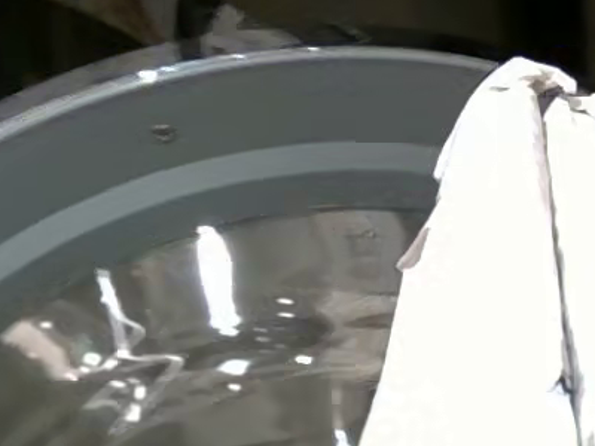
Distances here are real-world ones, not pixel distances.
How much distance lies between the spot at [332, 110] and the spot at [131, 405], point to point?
In the real scene, the spot at [332, 110] and the spot at [131, 405] are separated by 16.8 cm, point to point.
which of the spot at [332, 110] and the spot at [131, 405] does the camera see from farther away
When the spot at [332, 110] and the spot at [131, 405] are compared by camera distance, the farther is the spot at [131, 405].
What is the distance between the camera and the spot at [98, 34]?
From the viewpoint of this photo, the spot at [98, 34] is 61.9 cm away.
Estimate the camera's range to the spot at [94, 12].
From the viewpoint of this photo, the spot at [94, 12] is 60.6 cm away.
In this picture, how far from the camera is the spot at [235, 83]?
Along the camera's viewing axis, the spot at [235, 83] is 37.8 cm out.
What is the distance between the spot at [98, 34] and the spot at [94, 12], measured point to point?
The Euclidean distance from the spot at [98, 34] to the spot at [94, 12] measures 1.7 cm.
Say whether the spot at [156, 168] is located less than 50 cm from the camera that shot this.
yes
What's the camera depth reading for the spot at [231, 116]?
Measured from the camera, the spot at [231, 116] is 38.6 cm away.
